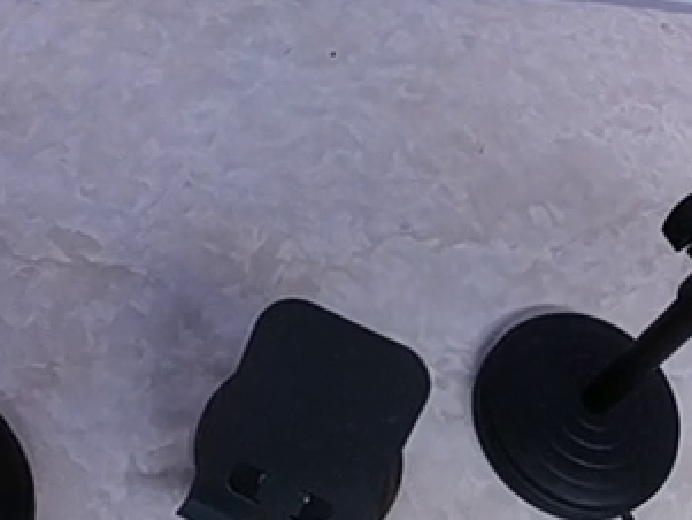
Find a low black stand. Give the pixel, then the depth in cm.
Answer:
(304, 431), 29.9 cm

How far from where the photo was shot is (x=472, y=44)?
0.542m

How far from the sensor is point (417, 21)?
54.0 centimetres

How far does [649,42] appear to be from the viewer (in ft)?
1.966

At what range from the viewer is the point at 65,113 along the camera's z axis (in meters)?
0.433

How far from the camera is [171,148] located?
436mm

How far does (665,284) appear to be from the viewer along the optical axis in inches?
18.28

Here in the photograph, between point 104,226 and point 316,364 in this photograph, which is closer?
point 316,364

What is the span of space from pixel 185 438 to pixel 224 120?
0.615 feet

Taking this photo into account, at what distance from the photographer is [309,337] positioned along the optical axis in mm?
291

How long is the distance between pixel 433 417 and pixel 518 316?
8.0 centimetres

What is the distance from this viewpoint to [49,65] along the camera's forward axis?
1.471 ft

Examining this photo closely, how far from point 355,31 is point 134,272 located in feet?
0.754

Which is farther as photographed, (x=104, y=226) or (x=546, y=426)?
(x=104, y=226)

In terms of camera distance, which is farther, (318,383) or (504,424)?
(504,424)

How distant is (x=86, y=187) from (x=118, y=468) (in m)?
0.150

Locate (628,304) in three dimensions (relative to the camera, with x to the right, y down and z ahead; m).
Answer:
(0.163, 0.027, 0.449)

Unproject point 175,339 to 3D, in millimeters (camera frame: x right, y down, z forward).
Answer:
(-80, 37, 377)
